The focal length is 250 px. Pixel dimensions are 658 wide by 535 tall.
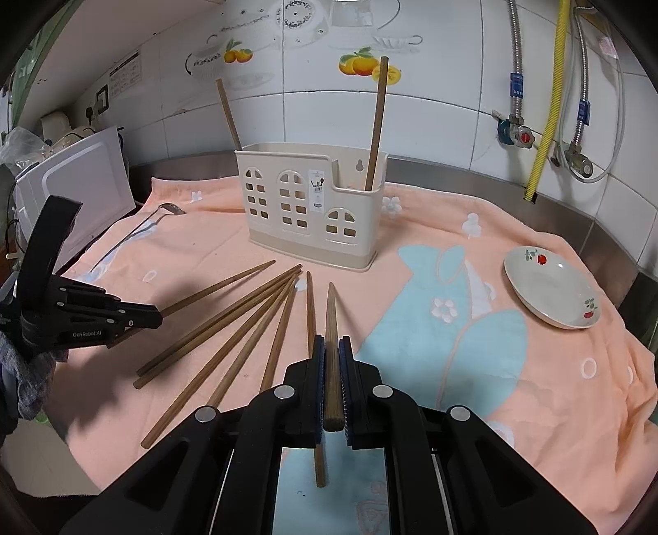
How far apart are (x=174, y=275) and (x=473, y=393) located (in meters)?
0.38

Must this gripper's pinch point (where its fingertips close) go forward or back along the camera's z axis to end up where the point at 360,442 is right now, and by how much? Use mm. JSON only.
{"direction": "back", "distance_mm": 68}

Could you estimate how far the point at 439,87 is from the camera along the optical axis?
11.10 inches

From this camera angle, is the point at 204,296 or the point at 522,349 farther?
the point at 204,296

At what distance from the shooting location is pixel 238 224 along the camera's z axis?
1.378 feet

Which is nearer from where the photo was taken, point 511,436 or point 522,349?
point 511,436

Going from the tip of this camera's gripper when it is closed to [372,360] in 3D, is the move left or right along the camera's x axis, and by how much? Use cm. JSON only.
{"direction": "right", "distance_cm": 4.0}

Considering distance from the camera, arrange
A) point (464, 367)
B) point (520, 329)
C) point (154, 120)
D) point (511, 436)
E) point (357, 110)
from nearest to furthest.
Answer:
point (511, 436) < point (464, 367) < point (520, 329) < point (357, 110) < point (154, 120)

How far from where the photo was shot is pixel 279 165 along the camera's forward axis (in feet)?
0.88

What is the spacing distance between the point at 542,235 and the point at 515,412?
322 mm

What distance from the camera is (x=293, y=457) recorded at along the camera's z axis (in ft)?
0.50

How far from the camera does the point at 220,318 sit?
255mm

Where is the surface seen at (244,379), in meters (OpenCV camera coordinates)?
(-0.074, 0.088, 0.204)

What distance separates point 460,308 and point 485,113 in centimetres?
31.6

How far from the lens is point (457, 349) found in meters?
0.23

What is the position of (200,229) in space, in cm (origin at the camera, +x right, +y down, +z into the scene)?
(-22.9, -9.1, 40.8)

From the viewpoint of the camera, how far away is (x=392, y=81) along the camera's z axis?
0.30m

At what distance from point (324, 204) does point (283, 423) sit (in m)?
0.25

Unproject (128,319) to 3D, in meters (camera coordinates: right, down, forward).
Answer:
(-0.177, 0.035, 0.170)

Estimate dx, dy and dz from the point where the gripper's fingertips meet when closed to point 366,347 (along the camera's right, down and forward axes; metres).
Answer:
(0.035, 0.028, 0.104)

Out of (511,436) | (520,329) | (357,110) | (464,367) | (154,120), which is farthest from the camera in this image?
(154,120)

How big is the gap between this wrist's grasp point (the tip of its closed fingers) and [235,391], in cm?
12.0

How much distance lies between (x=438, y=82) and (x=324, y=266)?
344 mm

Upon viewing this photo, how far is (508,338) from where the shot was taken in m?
0.23

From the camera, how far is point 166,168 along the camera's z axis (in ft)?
1.56

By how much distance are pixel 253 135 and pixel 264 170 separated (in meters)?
0.21

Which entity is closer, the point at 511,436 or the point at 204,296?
the point at 511,436
